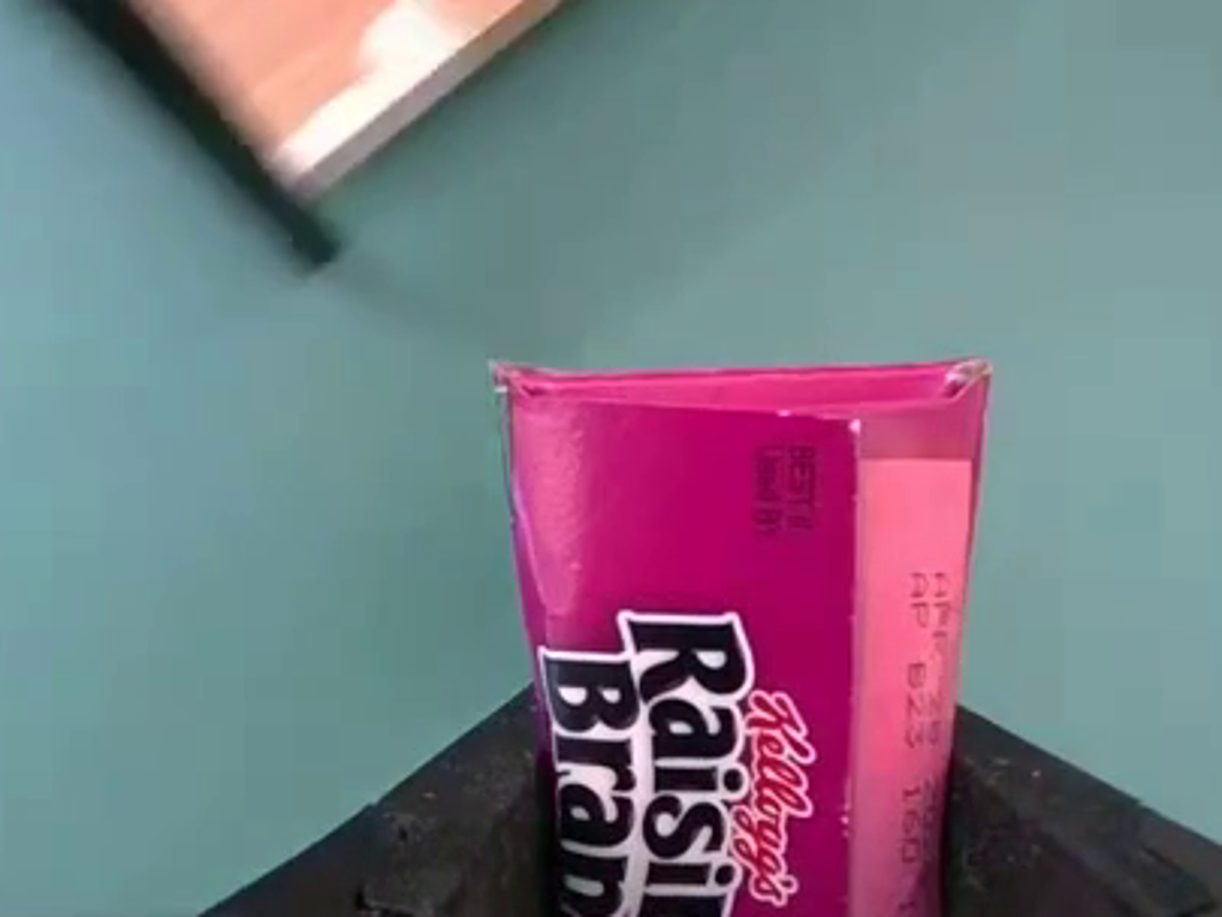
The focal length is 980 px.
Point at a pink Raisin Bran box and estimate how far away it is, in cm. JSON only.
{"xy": [740, 499], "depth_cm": 7.6}
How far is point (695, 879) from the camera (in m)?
0.080
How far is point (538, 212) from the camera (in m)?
0.233
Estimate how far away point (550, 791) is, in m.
0.089
